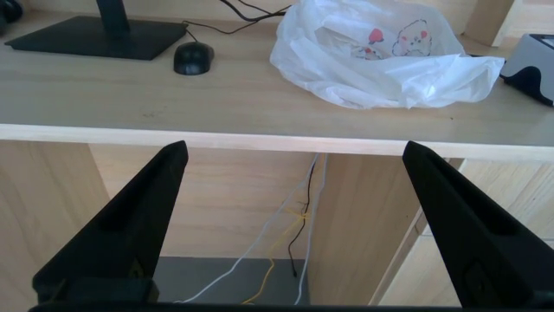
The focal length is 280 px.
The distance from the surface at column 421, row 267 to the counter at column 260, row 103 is 34.8 cm.
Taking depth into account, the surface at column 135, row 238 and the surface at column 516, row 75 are 52.7 cm apart.
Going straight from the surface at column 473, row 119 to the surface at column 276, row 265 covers 99.7 cm.
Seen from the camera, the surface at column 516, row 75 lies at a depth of 40.2 cm.
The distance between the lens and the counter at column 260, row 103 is 32.9 cm.
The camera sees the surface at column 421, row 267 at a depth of 42.9 cm.
